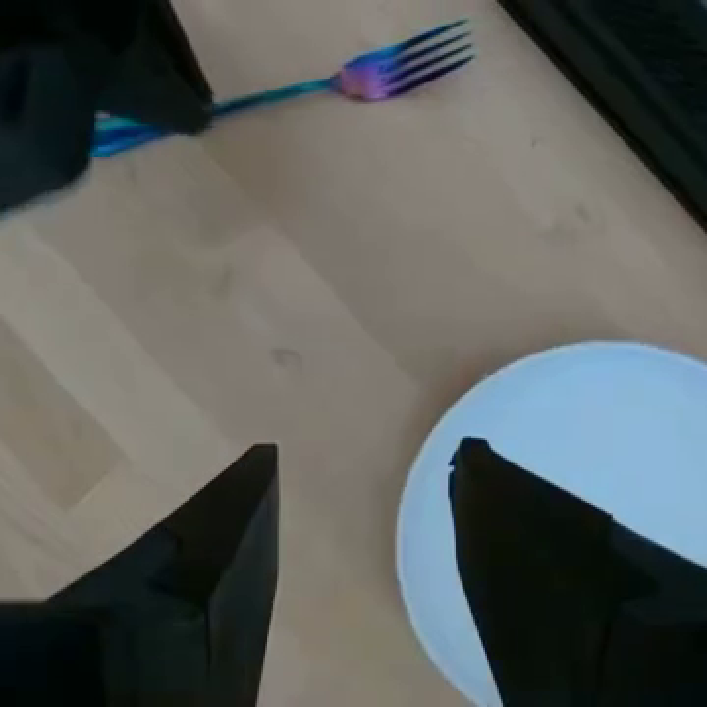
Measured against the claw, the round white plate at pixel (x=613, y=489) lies right.
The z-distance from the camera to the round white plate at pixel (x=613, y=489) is 13 inches.
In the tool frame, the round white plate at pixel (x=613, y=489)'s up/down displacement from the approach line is 5 inches down.
